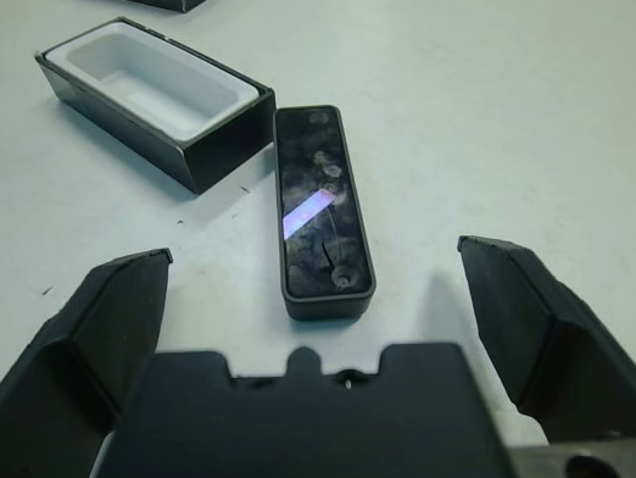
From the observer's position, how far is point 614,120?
0.571 feet

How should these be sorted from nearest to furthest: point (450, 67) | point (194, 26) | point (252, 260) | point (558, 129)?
point (252, 260) < point (558, 129) < point (450, 67) < point (194, 26)

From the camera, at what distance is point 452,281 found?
12.2 centimetres

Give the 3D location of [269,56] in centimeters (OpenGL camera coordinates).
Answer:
(-2.7, 10.0, -20.7)

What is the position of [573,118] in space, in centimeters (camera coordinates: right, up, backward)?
(12.0, 5.6, -17.4)

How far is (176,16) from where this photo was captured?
0.777ft

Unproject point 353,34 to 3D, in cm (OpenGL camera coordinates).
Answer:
(2.1, 11.9, -22.1)

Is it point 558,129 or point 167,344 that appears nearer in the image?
point 167,344

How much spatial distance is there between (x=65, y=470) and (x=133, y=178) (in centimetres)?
11.1

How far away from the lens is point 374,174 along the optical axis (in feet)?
0.500

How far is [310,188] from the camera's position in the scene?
124 mm

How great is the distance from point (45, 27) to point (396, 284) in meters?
0.269

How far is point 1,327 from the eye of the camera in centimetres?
10.9

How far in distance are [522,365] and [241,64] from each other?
0.638 feet

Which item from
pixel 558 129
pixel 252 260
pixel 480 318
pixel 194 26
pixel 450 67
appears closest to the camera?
pixel 480 318

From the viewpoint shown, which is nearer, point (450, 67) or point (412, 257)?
point (412, 257)

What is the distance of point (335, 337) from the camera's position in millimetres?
110

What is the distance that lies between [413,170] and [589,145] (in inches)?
3.20

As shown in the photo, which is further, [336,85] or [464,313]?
[336,85]

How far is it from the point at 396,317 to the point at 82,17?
0.272 metres

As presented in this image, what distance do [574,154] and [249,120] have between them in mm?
139

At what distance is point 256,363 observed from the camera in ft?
0.342

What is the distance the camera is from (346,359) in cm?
10.5
